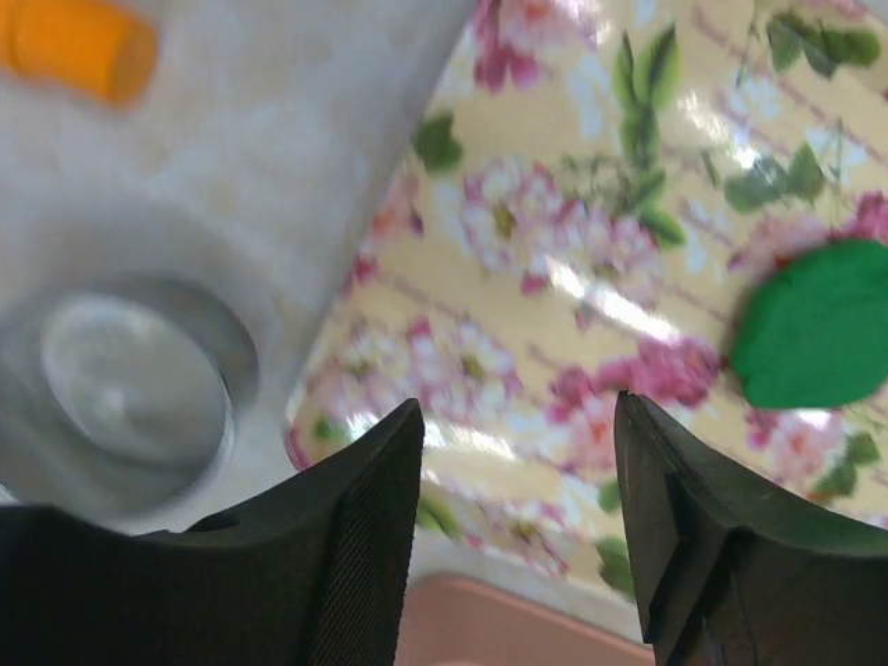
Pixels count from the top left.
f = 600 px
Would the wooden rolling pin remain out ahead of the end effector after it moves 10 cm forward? No
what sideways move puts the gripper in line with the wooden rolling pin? Roughly 11 cm to the left.
